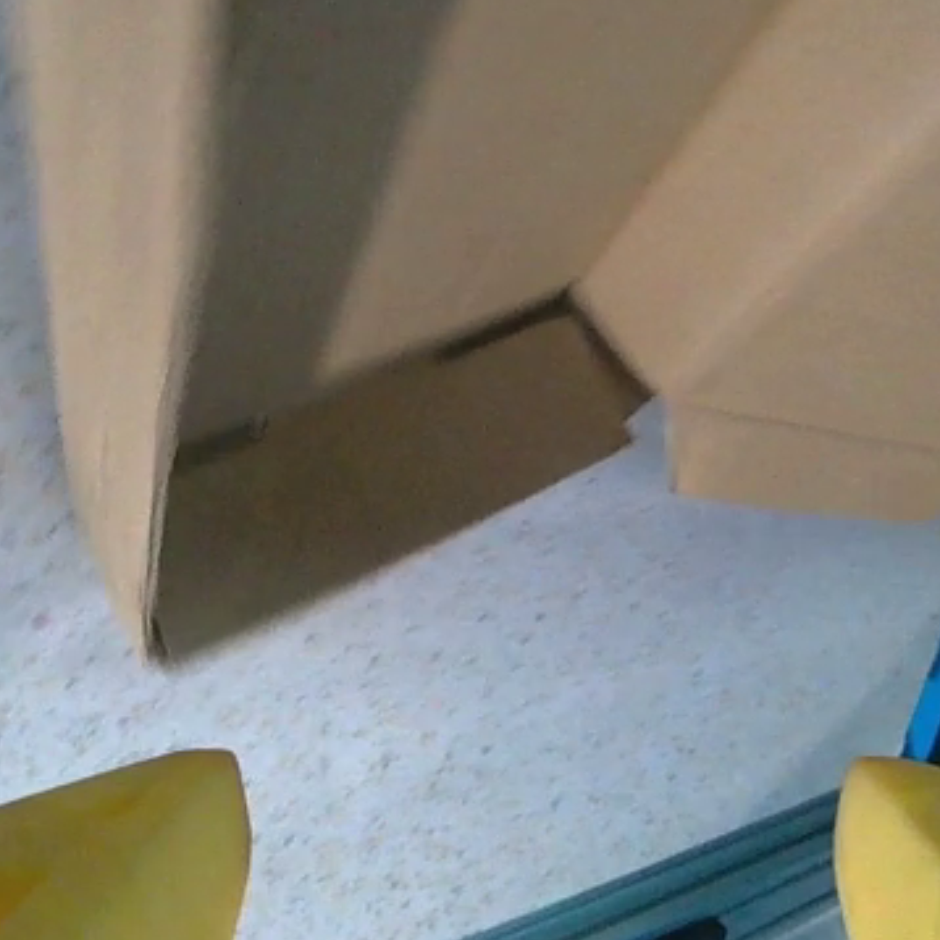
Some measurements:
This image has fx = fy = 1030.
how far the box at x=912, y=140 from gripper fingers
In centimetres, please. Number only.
18.6

